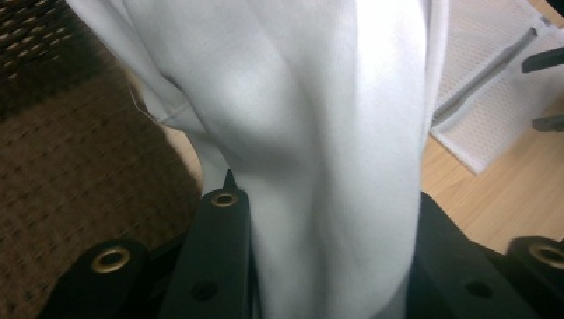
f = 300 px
Q: How far away does point (16, 259) sit from the point where this was shot? Answer in a sentence.
A: Measured from the camera, point (16, 259) is 23.8 centimeters away.
Q: How far away does the basket @ (66, 154) sit from the point where this was shot? Answer in a sentence.
A: Measured from the camera, the basket @ (66, 154) is 27.0 centimeters away.
Q: How far away does point (44, 197) sit from the point where this was shot? Answer in a sentence.
A: Measured from the camera, point (44, 197) is 25.6 centimeters away.
Q: How far away does point (189, 175) sit from the point where this was shot? Answer in a sentence.
A: Measured from the camera, point (189, 175) is 28.8 centimeters away.
Q: How far away does point (46, 256) sit from the point where this was shot? Answer in a sentence.
A: Measured from the camera, point (46, 256) is 24.3 centimeters away.
Q: How far away does point (532, 27) sit from the point where this was shot? Answer in a sentence.
A: Measured from the camera, point (532, 27) is 44.1 centimeters away.
Q: what is distance between the basket @ (66, 154) and point (189, 175)
Answer in a sentence.
A: The Euclidean distance from the basket @ (66, 154) to point (189, 175) measures 11.0 centimeters.
